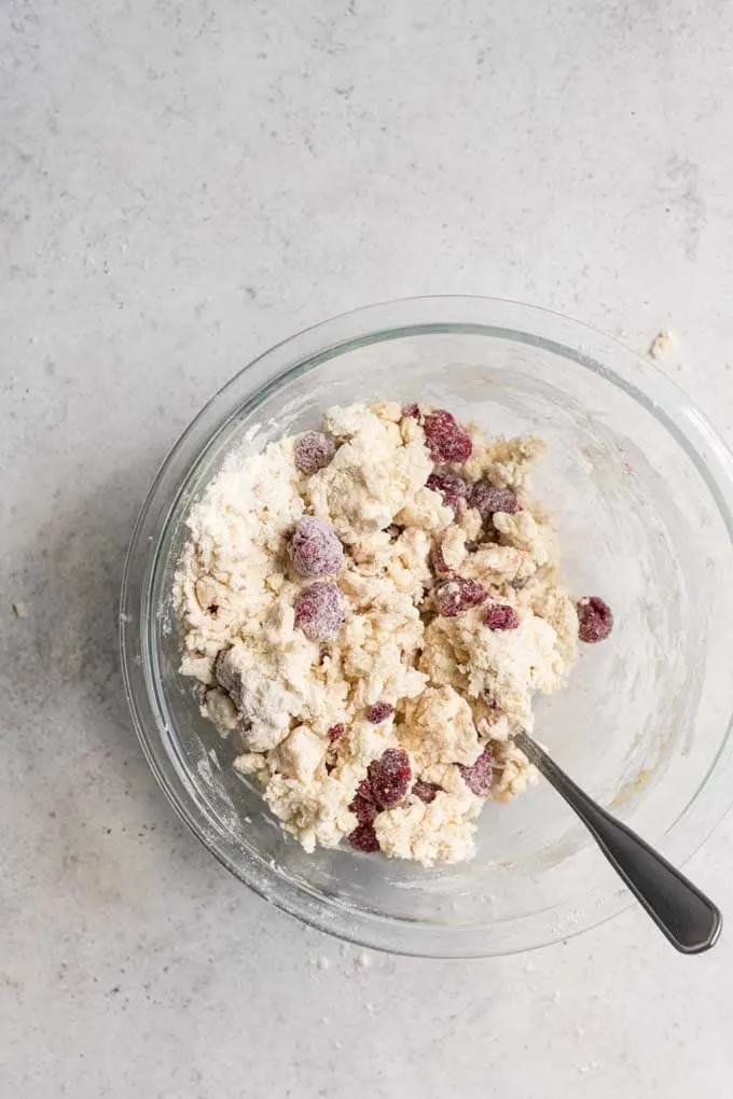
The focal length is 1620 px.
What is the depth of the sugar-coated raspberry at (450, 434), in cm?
60.1
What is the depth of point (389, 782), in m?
0.579
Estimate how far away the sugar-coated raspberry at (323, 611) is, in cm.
57.6
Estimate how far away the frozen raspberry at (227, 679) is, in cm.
57.7
